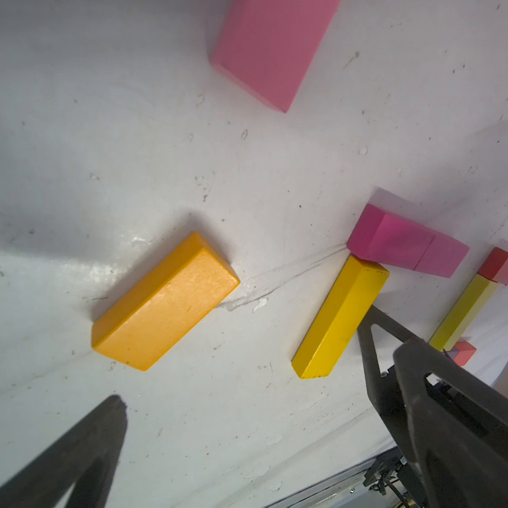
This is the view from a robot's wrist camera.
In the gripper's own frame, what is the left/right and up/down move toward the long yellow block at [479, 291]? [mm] 214 millimetres right, 79 millimetres down
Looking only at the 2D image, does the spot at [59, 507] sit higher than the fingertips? no
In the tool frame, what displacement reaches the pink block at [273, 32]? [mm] 1 millimetre right, 105 millimetres up, 49 millimetres forward
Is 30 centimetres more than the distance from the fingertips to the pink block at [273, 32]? yes
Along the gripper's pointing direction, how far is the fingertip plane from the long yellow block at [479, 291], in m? 0.18 metres
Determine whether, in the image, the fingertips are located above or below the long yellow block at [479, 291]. below
